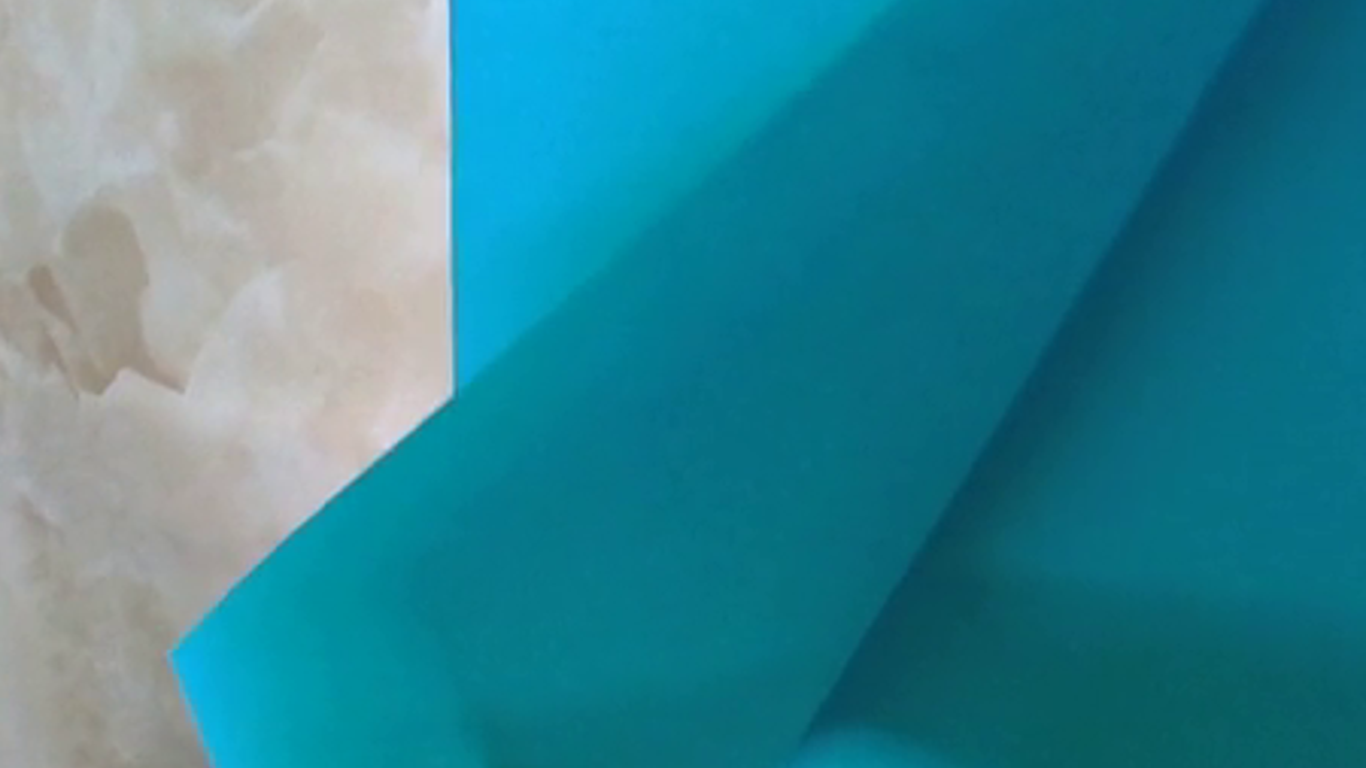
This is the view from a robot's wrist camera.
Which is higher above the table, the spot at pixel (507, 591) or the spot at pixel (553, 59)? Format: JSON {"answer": "spot at pixel (507, 591)"}
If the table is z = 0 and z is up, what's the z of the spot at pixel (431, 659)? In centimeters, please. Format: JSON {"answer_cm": 2.7}
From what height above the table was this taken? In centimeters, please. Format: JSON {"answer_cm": 7.6}
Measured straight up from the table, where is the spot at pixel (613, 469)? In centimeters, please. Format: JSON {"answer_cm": 1.9}
